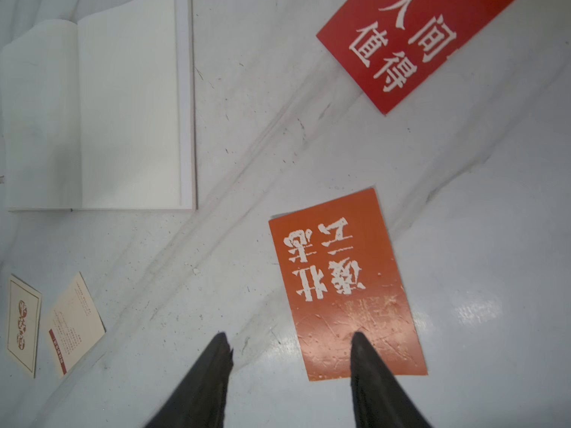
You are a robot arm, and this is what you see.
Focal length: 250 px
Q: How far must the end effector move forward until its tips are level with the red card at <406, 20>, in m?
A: 0.175
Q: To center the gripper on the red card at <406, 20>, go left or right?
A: right
